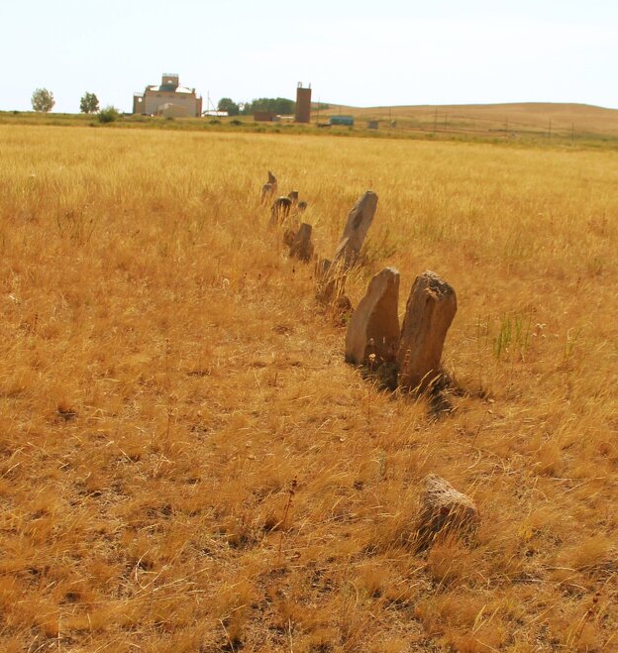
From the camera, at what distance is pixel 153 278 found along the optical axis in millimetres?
7095

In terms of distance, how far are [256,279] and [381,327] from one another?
6.82ft

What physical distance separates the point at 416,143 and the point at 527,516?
1536 inches

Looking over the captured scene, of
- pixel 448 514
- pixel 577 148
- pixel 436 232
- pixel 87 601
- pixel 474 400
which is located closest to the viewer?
pixel 87 601

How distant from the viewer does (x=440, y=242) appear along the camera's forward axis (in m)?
10.5

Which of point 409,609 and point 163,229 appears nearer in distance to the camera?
point 409,609

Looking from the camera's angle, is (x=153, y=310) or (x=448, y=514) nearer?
(x=448, y=514)

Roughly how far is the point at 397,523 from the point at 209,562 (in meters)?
1.02

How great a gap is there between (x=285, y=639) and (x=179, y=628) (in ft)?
1.51

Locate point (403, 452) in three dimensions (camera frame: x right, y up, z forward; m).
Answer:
(0.60, -0.80, 4.67)

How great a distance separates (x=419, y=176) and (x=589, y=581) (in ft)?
51.4

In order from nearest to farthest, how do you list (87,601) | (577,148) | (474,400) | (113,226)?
(87,601) → (474,400) → (113,226) → (577,148)

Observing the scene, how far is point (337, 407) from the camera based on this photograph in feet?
16.9

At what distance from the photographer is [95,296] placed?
649 centimetres

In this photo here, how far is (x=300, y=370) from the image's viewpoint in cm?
571

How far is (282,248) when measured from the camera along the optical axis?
871 cm

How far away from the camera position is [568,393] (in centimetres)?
574

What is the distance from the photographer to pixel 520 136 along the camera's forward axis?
77.4 meters

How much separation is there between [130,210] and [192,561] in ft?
22.5

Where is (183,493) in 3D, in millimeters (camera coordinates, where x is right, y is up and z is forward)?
(-681, -910, 4019)

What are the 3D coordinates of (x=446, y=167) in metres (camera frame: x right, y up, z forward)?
(4.13, 4.77, 22.14)

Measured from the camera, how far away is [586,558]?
3.88 meters

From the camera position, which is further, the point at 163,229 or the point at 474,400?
the point at 163,229
